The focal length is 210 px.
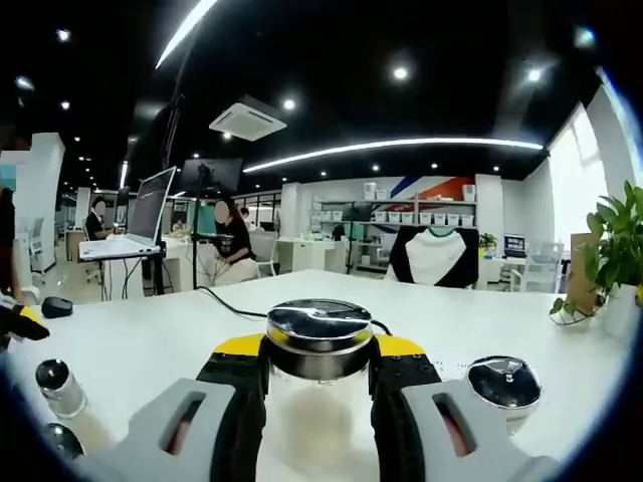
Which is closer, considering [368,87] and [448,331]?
[448,331]

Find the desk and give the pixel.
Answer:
[141, 346]

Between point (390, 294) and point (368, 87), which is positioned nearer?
point (390, 294)

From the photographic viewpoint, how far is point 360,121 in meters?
3.226

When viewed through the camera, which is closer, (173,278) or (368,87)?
(173,278)

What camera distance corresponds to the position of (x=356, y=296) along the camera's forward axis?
63.6 centimetres

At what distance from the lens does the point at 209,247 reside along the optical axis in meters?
1.947

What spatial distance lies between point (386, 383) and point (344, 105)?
138.38 inches

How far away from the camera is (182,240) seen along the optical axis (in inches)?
71.74

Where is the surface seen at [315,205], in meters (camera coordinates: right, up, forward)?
(-0.094, 0.984, 5.781)

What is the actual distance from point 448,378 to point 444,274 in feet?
2.260

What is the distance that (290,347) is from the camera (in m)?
0.087

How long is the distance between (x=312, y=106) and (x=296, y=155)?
4.773 feet

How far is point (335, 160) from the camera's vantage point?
5.186 metres

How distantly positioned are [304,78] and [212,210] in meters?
2.080

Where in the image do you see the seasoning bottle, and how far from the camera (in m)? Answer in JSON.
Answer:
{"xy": [317, 387], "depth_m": 0.085}

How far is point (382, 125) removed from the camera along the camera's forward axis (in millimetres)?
3264

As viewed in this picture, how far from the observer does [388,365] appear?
0.073 m

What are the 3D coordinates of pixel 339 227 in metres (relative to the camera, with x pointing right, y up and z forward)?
(0.508, 0.356, 5.477)
